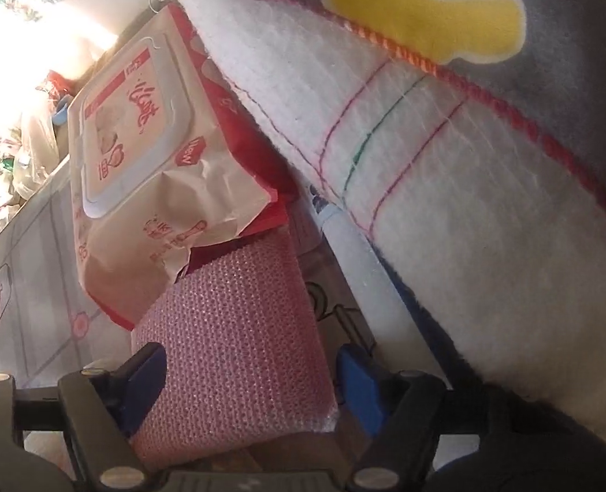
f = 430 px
Q: Which has more distance from the camera: the pink cloth at (237, 344) or the table at (35, 269)?
A: the table
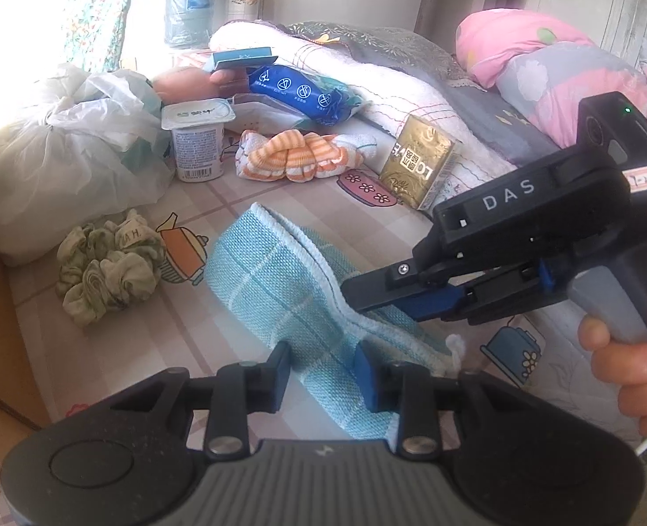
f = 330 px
Q: Which has more distance from the camera: the folded light blue checked towel at (268, 289) or the yogurt cup at (198, 141)?
A: the yogurt cup
